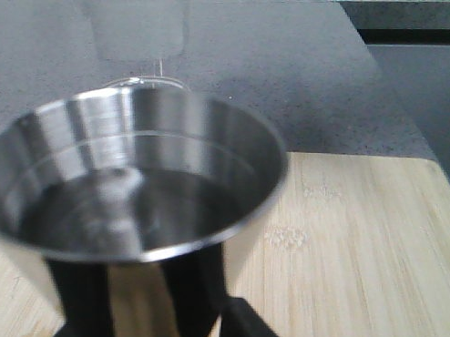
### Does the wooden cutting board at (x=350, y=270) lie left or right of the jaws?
Right.

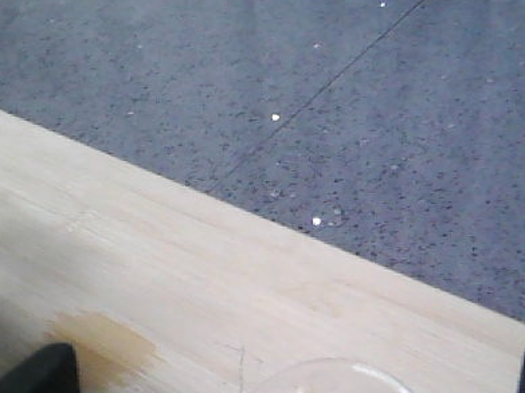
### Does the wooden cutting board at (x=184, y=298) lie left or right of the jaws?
Left.

